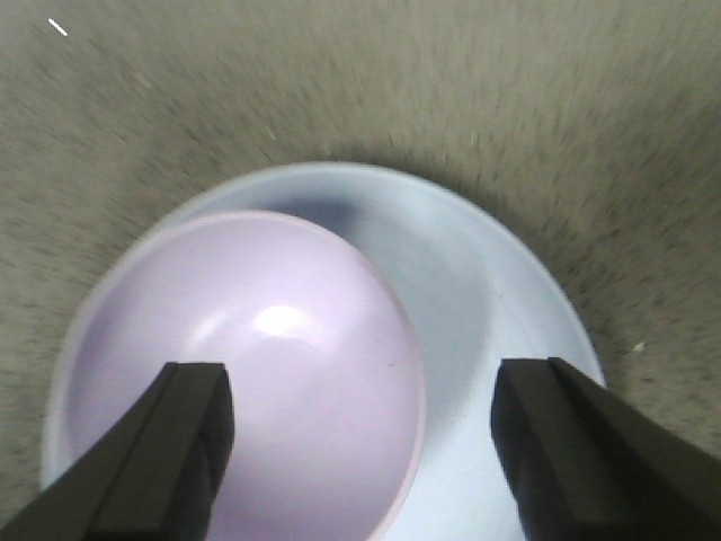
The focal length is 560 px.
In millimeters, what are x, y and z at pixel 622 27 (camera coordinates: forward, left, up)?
(282, -132, 113)

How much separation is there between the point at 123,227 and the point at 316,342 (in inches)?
4.94

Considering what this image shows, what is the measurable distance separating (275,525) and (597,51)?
26.3 cm

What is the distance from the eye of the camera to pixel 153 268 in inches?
8.57

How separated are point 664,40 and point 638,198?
0.086 metres

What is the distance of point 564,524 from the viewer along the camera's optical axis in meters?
0.073

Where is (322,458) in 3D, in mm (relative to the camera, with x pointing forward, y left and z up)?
(227, 15, -83)

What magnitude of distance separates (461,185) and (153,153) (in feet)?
0.540

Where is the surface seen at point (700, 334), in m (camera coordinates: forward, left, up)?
(0.237, -0.144, -0.034)

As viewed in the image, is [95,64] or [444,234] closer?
[444,234]

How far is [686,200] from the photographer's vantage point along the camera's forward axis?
254 mm

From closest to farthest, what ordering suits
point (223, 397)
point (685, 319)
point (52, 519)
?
point (52, 519) → point (223, 397) → point (685, 319)

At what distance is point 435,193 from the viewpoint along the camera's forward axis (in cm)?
24.5

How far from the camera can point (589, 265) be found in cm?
25.1

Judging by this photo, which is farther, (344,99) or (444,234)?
(344,99)

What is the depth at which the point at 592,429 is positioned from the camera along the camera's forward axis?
0.285ft

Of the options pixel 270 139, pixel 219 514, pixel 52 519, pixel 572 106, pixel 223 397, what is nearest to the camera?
pixel 52 519

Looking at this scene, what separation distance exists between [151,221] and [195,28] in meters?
0.117

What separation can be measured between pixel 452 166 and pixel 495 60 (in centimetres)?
6.2

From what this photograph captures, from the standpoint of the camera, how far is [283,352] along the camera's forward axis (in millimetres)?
245

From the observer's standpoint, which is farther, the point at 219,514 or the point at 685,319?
the point at 685,319

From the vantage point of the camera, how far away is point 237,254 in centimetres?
22.5

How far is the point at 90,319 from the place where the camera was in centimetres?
20.8
